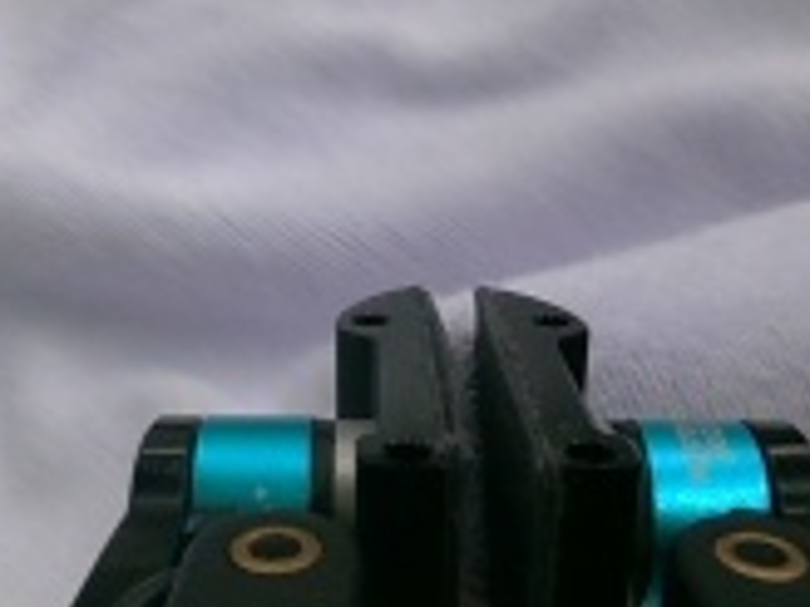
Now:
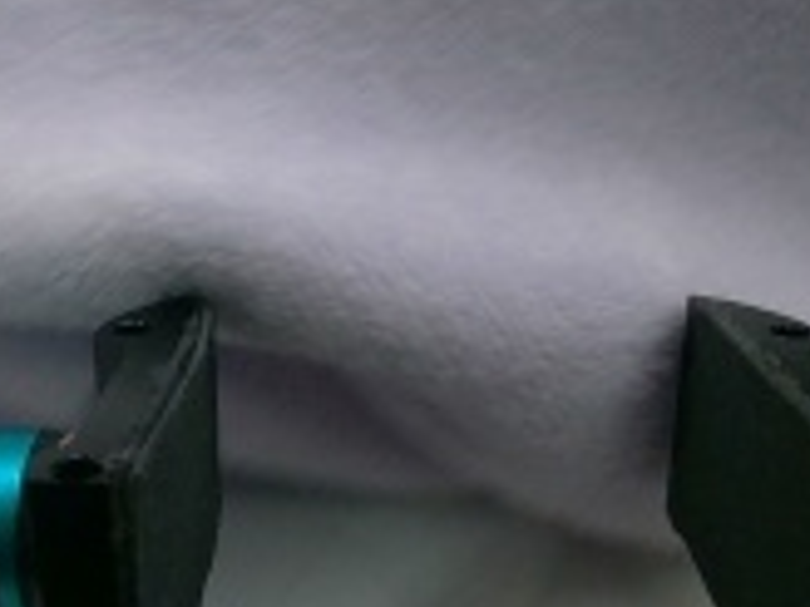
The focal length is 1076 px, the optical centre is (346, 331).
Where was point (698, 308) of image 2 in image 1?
[504, 313]
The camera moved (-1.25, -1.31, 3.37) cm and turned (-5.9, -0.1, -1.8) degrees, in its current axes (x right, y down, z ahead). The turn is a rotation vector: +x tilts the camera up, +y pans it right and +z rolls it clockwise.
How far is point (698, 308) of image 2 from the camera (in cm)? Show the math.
In image 1: (504, 313)
Lens distortion: small
With the camera's turn undone = (504, 313) rotated by (5.9, 0.1, 1.8) degrees = (509, 207)
Disparity in x = 509 - 698 = -189 px
Pixels from centre = 509 - 346 = 163 px
Depth = (focal length * move right - pixels from centre * move ahead) / disparity = (1076 * (-1.25) - 163 * 3.37) / (-189) = (-1345 - 549.31) / (-189) = -1894.31 / (-189) = 10.0 cm
